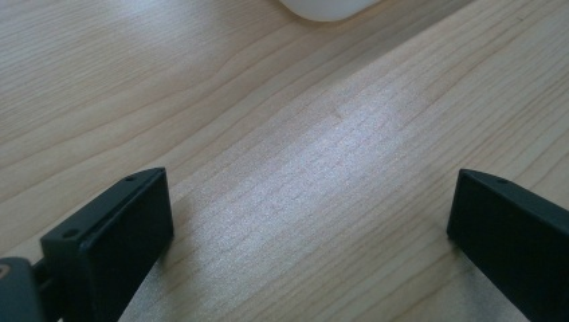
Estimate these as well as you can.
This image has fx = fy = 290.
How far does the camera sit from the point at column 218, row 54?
134 mm
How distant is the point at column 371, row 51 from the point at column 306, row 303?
110 mm
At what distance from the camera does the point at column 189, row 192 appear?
104 mm
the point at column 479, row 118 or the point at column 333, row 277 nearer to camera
the point at column 333, row 277
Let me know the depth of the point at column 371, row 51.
134 mm
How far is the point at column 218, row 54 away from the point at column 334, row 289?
110 mm
